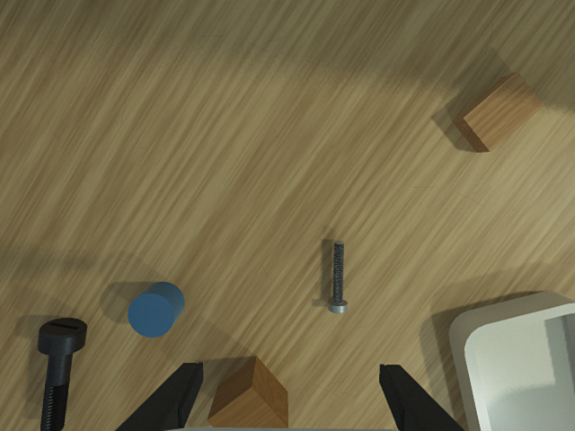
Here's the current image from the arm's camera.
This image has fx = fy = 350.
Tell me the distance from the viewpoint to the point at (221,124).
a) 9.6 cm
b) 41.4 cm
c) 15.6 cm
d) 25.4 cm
d)

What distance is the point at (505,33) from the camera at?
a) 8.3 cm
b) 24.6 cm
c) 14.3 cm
b)

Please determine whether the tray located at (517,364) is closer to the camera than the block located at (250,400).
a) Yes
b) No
b)

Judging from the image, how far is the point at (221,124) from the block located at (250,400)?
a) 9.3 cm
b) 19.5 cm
b)

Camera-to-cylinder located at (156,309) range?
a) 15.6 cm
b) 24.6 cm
b)

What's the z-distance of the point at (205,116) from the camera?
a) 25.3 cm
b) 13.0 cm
a)

